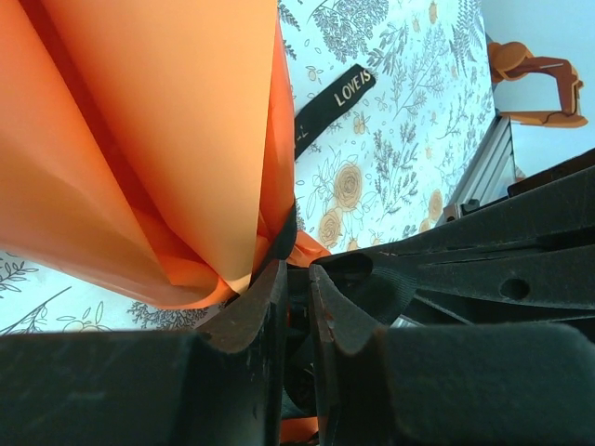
Along the optical axis, pixel (326, 75) lies beyond pixel (216, 134) by 6.2 inches.
Out of pixel (484, 202) and pixel (216, 113), the one further from the camera is pixel (484, 202).
The distance separating pixel (484, 202) and pixel (216, 113) is roughly 22.3 inches.
A string stretched from pixel (326, 75) to pixel (216, 134) would measure 7.3 inches.
Pixel (113, 313) lies at a distance from pixel (355, 298) of about 4.5 inches.
Relative to the camera, pixel (113, 313) sits at a depth of 6.9 inches.
Seen from the camera, pixel (355, 298) lies at a depth of 5.9 inches.
Seen from the camera, pixel (234, 76) lies at a depth of 4.1 inches.
